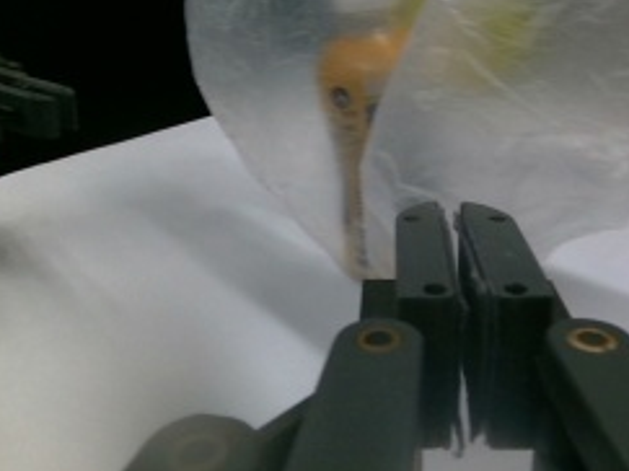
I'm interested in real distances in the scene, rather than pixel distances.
<question>Distance between point (229,187) and point (231,172) please</question>
<answer>approximately 1.3 inches</answer>
<question>Distance between point (293,265) and point (441,260) please</question>
<answer>approximately 11.0 inches</answer>
<question>Distance between point (135,182) and point (286,314) please</question>
<answer>approximately 10.4 inches</answer>
<question>Camera distance of point (231,172)?</question>
<answer>approximately 20.1 inches</answer>
